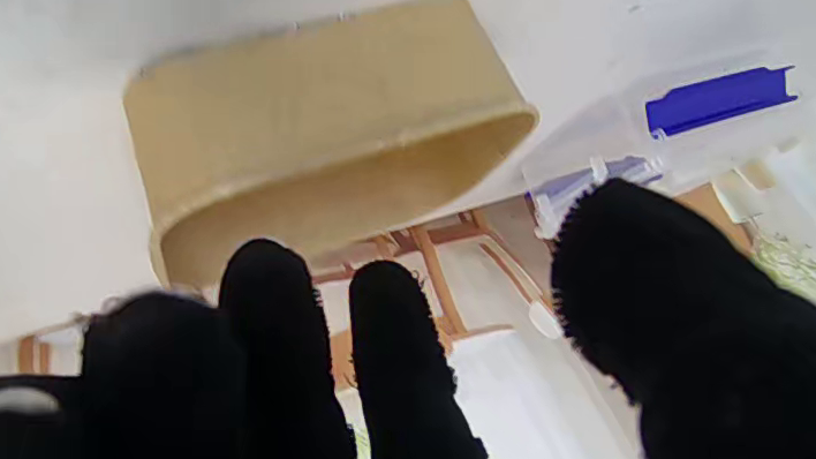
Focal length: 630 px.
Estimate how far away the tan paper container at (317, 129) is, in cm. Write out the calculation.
True size ≈ 14.3 cm
Edges: (144, 184), (510, 80)
Size in the image = √((510 − 144)² + (184 − 80)²) = 380 px
Distance = focal length × true size / size in the image = 630 × 14.3 / 380 = 23.7 cm
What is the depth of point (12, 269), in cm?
34.0
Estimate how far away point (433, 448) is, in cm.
10.8
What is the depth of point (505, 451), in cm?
61.1
